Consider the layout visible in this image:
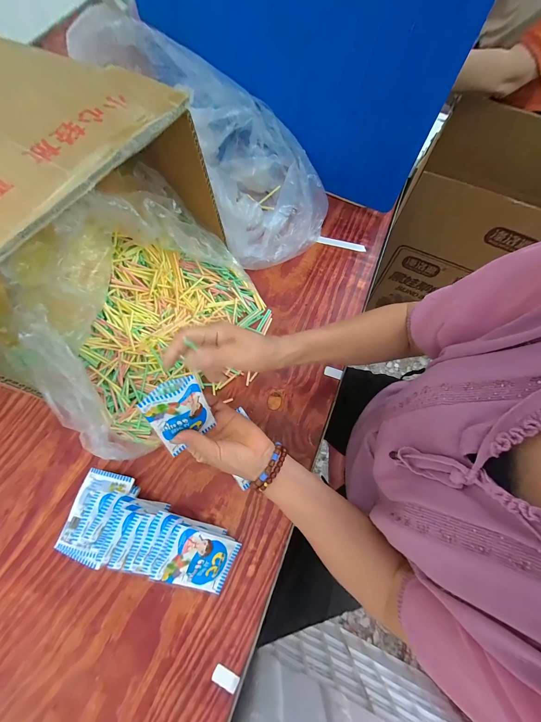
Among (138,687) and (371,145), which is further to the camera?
(371,145)

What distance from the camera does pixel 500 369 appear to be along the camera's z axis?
0.720 ft

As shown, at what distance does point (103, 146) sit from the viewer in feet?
0.894

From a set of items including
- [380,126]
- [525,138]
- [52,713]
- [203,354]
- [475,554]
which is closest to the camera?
[475,554]

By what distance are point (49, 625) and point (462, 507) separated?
51.5 centimetres

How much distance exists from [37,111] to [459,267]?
93.1 centimetres

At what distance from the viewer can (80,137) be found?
27.4 cm

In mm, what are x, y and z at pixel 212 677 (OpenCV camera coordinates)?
(-73, 398, 344)

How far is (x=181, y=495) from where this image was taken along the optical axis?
41.5cm

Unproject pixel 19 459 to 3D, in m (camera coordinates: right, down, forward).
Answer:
(-0.395, 0.156, 0.430)

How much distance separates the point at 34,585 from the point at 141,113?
60.9cm

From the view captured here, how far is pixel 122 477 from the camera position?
1.320 feet

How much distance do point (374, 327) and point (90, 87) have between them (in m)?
0.428

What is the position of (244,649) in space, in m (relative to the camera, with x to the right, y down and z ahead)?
(-0.034, 0.376, 0.356)

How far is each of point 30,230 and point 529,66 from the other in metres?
1.009

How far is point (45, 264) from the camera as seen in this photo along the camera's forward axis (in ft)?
1.143

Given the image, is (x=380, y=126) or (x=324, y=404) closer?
(x=324, y=404)

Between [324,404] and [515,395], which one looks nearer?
[515,395]

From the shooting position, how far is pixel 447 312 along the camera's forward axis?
0.991 feet

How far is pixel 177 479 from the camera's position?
0.422m

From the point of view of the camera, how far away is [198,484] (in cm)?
41.9

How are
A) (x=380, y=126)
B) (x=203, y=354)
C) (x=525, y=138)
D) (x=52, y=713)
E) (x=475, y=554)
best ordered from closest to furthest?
(x=475, y=554), (x=203, y=354), (x=52, y=713), (x=380, y=126), (x=525, y=138)

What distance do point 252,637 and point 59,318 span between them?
1.618ft
